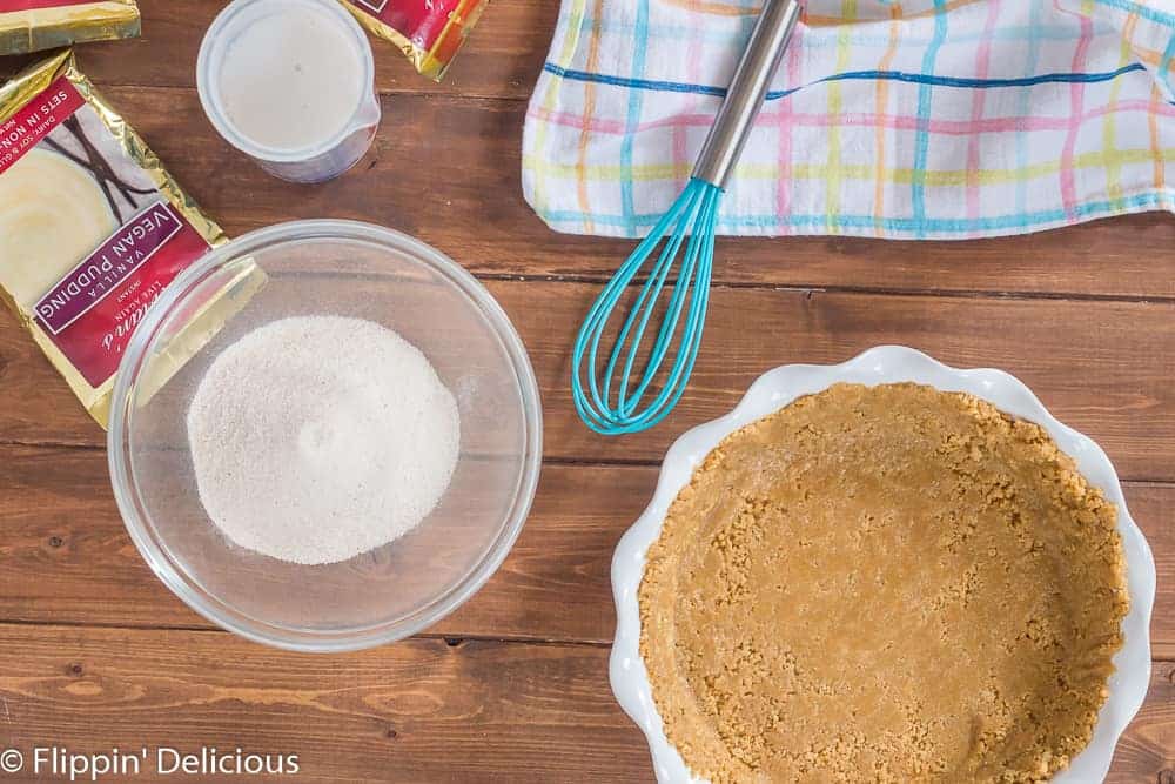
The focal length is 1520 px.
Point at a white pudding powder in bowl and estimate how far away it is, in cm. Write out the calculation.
Location: (321, 439)
Edges: (192, 455), (457, 420)
Span in the image = sqrt((457 - 192)^2 + (455 - 420)^2) = 267 px
True span: about 13.0 cm
Depth = focal length * true span / span in the image = 1520 * 13.0 / 267 = 74.0 cm
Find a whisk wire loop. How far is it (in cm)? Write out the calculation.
Location: (637, 322)
Edges: (602, 433), (710, 183)
Span in the image = sqrt((710 - 602)^2 + (433 - 183)^2) = 272 px
True span: about 13.8 cm
Depth = focal length * true span / span in the image = 1520 * 13.8 / 272 = 77.1 cm
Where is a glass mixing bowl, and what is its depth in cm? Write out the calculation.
Location: (344, 292)
Edges: (302, 648), (351, 225)
Span in the image = sqrt((351 - 302)^2 + (648 - 225)^2) = 426 px
True span: about 21.4 cm
Depth = focal length * true span / span in the image = 1520 * 21.4 / 426 = 76.4 cm
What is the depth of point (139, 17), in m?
0.766
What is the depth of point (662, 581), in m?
0.758
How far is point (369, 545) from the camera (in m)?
0.754
